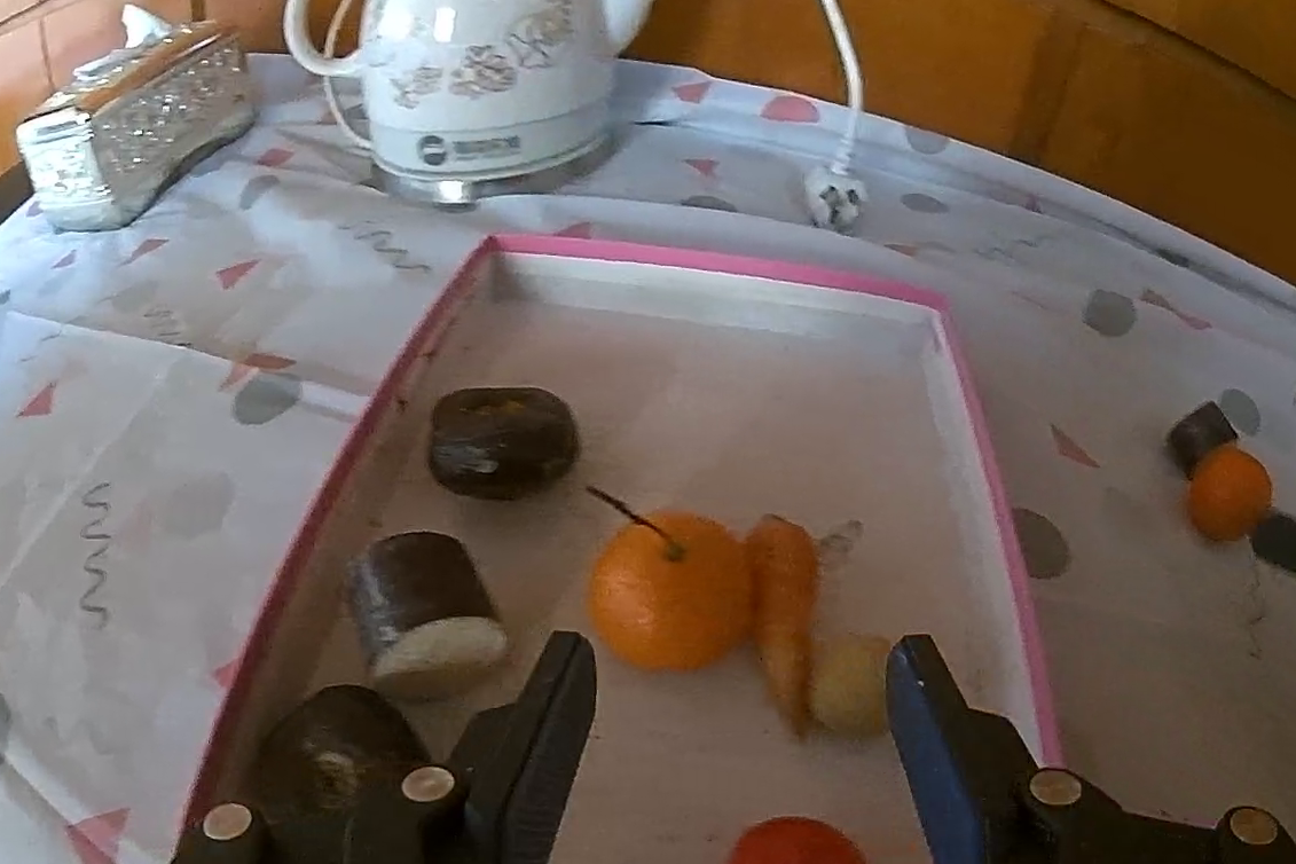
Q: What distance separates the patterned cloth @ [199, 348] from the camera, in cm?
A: 24.1 centimeters
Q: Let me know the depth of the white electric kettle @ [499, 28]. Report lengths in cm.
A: 28.2 centimeters
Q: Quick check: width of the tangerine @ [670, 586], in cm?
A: 3.8 centimeters
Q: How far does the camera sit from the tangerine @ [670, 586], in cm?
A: 15.8 centimeters
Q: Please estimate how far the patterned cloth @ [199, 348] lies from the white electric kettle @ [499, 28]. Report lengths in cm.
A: 20.6 centimeters
